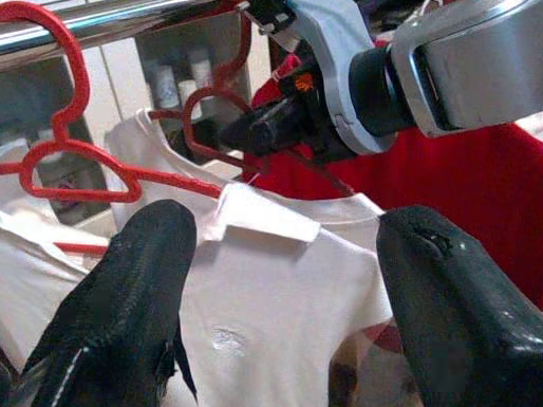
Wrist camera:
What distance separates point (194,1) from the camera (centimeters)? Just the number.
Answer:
24.3
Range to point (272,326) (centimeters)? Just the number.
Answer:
29.0
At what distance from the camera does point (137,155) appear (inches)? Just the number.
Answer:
11.5
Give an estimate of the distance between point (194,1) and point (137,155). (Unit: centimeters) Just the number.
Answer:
10.8
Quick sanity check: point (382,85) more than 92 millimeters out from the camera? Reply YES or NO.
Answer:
YES
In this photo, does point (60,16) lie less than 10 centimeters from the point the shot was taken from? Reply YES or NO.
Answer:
NO
